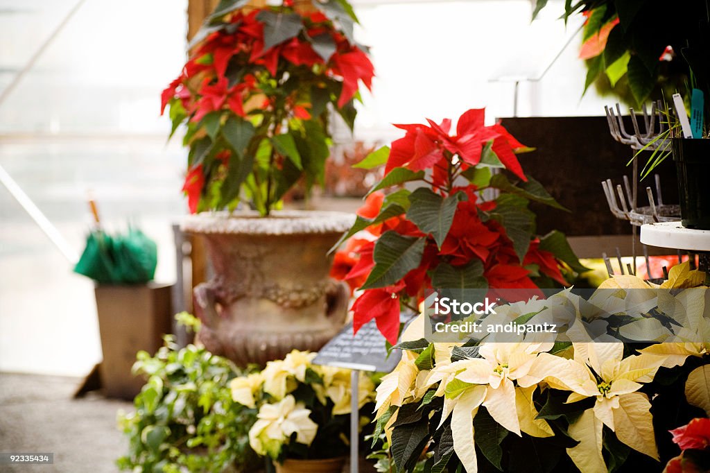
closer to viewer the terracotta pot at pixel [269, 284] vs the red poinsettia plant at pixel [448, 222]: The red poinsettia plant.
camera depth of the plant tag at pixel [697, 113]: 2.0 m.
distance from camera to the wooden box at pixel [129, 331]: 4.5 m.
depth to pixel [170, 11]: 5.0 m.
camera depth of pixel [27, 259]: 5.7 m.
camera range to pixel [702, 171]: 2.0 m.
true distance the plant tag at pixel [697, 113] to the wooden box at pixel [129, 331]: 3.1 m.
